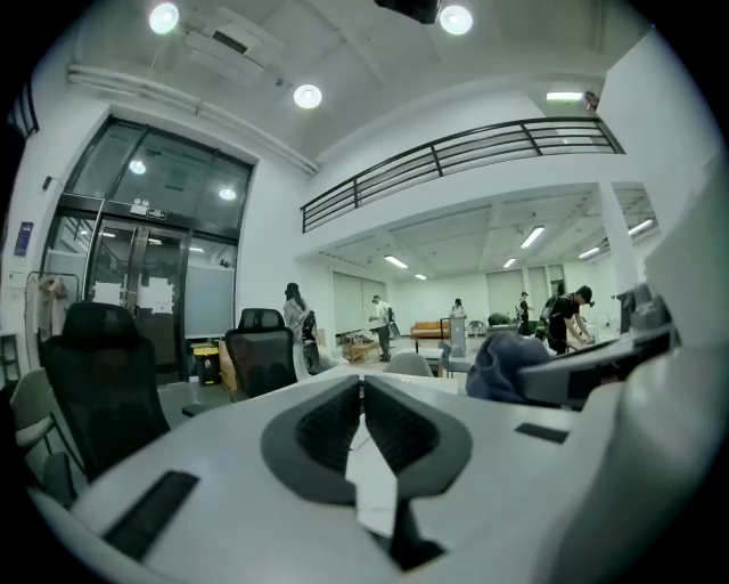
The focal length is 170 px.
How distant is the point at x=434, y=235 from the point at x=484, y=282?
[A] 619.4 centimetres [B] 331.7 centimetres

B

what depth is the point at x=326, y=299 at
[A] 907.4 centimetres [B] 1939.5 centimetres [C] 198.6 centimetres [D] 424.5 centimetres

D

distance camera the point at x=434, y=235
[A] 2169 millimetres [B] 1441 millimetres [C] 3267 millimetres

C

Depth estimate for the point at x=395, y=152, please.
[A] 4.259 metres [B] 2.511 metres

B

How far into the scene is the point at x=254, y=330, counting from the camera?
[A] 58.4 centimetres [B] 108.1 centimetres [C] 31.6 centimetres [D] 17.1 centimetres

B

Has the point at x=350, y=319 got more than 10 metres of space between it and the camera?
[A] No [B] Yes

A

